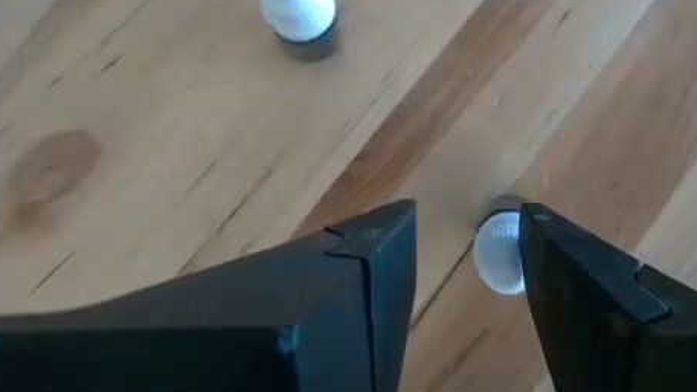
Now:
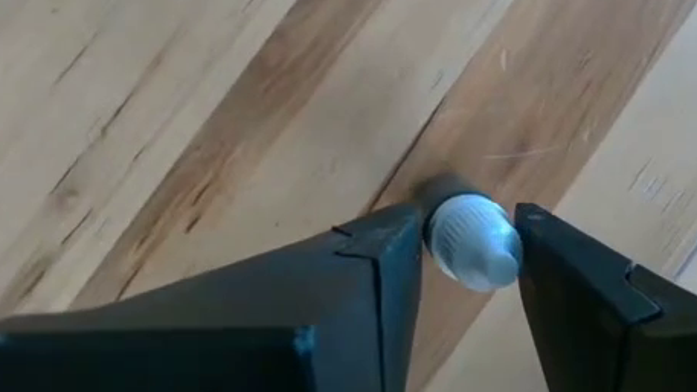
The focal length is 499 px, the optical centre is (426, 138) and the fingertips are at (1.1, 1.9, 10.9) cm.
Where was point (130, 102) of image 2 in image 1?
[243, 207]
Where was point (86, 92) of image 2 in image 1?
[208, 201]
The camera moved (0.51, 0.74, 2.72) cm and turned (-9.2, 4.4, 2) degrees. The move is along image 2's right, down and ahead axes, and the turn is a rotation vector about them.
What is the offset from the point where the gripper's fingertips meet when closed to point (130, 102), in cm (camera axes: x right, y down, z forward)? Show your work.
Same point in image 1: (243, 207)
Lens distortion: small
Corrected for the turn = (243, 207) rotated by (9.2, -4.4, -2) degrees = (202, 134)
Parallax in x = 202 - 130 = 72 px
Pixels from centre = 202 - 426 = -224 px
Depth = (focal length * move right - pixels from centre * move ahead) / parallax = (499 * 0.51 - (-224) * 2.72) / 72 = (254.49 - (-609.28)) / 72 = 863.77 / 72 = 12.0 cm
Right of the camera = (x - centre x) * depth / focal length = (130 - 426) * 12.0 / 499 = -7.1 cm
Down from the camera = (y - centre y) * depth / focal length = (102 - 138) * 12.0 / 499 = -0.9 cm
Offset = (right, down, depth) - fingertips = (-7.1, -0.9, 12.0) - (1.1, 1.9, 10.9) = (-8.2, -2.8, 1.1) cm
Would closing now pinch that exact spot? no
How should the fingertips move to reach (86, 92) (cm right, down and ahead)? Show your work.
Same point in image 1: (208, 201)
Lens distortion: small
Corrected for the turn = (208, 201) rotated by (9.2, -4.4, -2) degrees = (164, 130)
Parallax in x = 164 - 86 = 78 px
Pixels from centre = 164 - 426 = -262 px
Depth = (focal length * move right - pixels from centre * move ahead) / parallax = (499 * 0.51 - (-262) * 2.72) / 78 = (254.49 - (-712.64)) / 78 = 967.13 / 78 = 12.4 cm
Right of the camera ~ -8.6 cm
Down from the camera ~ -1.2 cm
Offset = (right, down, depth) - fingertips = (-8.6, -1.2, 12.4) - (1.1, 1.9, 10.9) = (-9.7, -3.1, 1.5) cm
Would closing now pinch that exact spot? no
